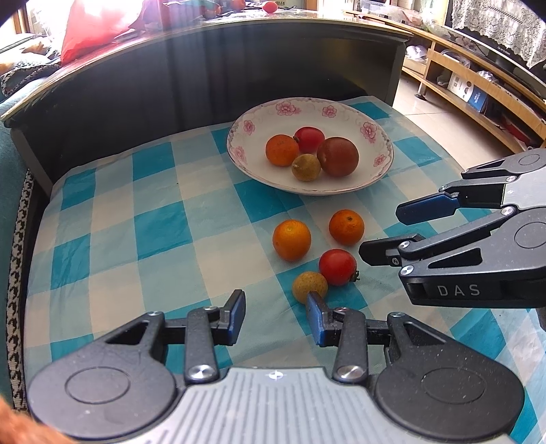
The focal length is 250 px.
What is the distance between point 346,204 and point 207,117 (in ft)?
0.73

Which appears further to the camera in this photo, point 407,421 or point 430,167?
point 430,167

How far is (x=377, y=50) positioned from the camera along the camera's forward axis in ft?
1.03

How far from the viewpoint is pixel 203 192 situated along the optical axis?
254 millimetres

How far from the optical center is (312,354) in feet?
0.54

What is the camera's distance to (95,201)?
0.803 feet

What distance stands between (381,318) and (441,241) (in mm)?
96

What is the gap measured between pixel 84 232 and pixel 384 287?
0.30 metres

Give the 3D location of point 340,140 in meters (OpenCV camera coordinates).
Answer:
(0.064, -0.095, 0.232)

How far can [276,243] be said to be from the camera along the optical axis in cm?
19.4

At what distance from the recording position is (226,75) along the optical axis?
0.28 meters

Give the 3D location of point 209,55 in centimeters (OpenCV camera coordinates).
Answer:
(-7.9, -21.9, 24.2)

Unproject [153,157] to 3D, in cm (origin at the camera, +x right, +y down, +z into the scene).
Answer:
(-15.5, -10.1, 28.6)

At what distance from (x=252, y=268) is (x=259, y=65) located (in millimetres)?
263

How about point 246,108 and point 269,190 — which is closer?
point 269,190

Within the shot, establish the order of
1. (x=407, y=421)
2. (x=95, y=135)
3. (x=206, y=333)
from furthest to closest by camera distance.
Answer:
(x=95, y=135) > (x=206, y=333) > (x=407, y=421)

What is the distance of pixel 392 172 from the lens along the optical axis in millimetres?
270

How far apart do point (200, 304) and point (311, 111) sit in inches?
10.71

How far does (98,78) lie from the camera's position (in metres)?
0.20

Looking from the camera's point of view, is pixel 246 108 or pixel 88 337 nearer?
pixel 88 337

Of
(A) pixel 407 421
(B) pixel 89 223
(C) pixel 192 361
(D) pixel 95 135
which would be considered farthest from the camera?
(D) pixel 95 135

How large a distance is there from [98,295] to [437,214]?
0.937ft

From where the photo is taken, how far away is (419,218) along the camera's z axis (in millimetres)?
173
